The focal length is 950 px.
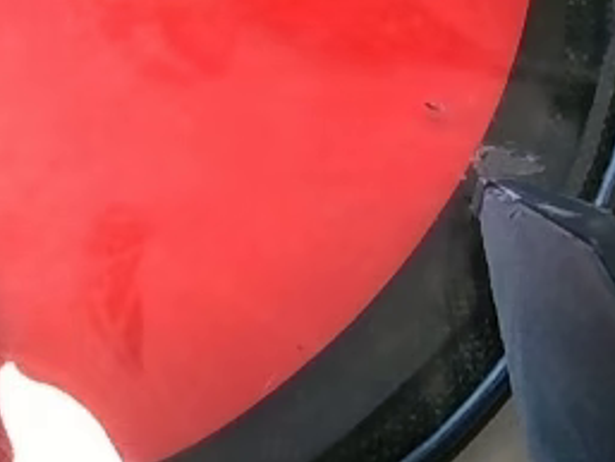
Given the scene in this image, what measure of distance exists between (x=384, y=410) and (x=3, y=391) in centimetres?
4.4

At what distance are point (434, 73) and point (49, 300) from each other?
0.191 ft

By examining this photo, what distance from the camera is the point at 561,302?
10.3 centimetres

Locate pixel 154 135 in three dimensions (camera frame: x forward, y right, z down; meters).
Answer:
(0.119, -0.019, -0.012)

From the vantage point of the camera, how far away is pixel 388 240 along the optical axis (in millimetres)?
120

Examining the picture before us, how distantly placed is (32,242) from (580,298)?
0.202 feet

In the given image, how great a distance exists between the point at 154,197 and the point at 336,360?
0.029 metres

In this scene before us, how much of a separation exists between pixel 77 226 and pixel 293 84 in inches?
1.32

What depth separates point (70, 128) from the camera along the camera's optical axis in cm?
11.7

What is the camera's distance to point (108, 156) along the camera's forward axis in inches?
4.61

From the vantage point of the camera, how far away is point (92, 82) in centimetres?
12.0

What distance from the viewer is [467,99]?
0.420ft

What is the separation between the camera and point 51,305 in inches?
4.39

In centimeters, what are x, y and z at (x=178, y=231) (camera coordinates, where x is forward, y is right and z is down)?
(11.6, -1.6, 0.0)

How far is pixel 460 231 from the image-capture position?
12.2 cm

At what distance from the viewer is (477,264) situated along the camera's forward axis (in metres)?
0.121

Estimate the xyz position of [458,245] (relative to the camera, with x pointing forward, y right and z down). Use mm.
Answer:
(122, 18, 2)
